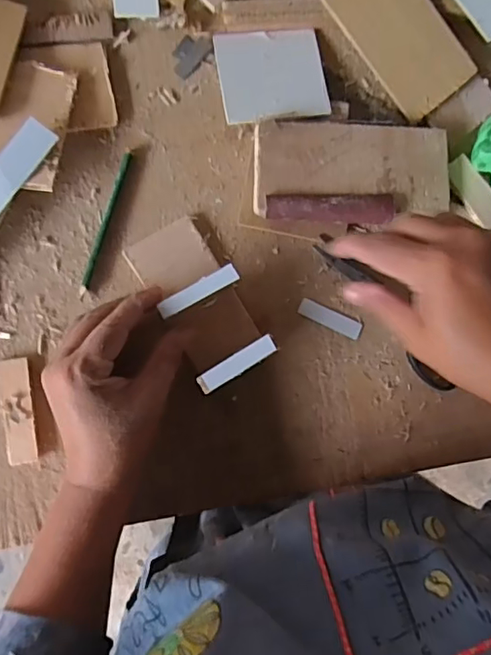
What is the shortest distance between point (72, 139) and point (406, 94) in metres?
0.264

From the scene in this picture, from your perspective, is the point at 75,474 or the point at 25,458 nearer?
the point at 75,474

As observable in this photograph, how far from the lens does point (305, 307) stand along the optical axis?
1.360 feet

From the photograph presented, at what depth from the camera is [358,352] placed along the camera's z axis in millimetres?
415

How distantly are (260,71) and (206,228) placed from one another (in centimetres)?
13.0

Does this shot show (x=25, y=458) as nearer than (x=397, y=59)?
Yes

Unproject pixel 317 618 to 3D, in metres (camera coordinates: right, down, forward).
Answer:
(0.034, 0.139, 0.253)

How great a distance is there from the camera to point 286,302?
414 mm

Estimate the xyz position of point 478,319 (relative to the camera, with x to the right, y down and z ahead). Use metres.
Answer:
(0.120, -0.004, 0.272)

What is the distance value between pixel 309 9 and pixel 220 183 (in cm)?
15.4

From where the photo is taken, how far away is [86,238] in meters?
0.411

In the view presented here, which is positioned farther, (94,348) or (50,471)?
(50,471)

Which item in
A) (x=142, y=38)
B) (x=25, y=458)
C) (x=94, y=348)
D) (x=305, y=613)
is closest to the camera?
(x=305, y=613)

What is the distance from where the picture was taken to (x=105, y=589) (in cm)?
34.8

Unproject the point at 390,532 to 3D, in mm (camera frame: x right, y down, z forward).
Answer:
(84, 118, 304)

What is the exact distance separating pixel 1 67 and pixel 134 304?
0.677 feet

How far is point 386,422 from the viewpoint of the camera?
1.350ft

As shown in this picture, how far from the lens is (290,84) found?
421 mm

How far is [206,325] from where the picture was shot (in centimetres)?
40.3

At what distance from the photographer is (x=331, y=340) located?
0.415 m

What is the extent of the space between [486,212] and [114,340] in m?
0.305

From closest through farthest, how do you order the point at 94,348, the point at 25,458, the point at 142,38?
the point at 94,348 < the point at 25,458 < the point at 142,38

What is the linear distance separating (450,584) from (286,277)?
0.243 m
